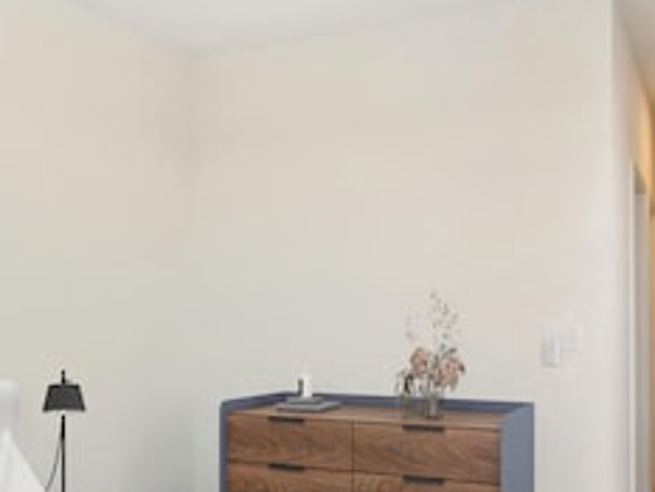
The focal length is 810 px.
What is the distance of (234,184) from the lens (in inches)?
180

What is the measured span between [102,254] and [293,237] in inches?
39.5

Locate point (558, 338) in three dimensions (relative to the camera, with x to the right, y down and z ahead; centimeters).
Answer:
(107, 44, 374)

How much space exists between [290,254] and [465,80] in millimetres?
1266

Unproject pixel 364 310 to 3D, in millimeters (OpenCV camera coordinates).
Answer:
(190, 348, 4184)

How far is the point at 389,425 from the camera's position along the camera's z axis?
3392mm

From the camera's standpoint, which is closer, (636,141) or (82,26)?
(82,26)

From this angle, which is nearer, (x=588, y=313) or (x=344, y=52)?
(x=588, y=313)

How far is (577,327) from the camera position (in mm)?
3704

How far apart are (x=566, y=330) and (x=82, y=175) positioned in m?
2.39

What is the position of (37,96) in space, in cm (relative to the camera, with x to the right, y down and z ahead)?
(-129, -65, 372)

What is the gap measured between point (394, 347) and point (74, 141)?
184 centimetres

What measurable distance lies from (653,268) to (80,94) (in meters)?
4.12

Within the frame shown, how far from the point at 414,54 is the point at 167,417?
2309 mm

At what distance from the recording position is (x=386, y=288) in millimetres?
4147

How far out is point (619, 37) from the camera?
4.03 metres

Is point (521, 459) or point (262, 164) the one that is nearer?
point (521, 459)

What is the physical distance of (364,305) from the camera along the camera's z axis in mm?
4190

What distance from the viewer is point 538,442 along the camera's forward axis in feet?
12.2

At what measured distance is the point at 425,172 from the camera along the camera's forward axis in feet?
13.5

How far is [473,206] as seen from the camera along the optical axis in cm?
398
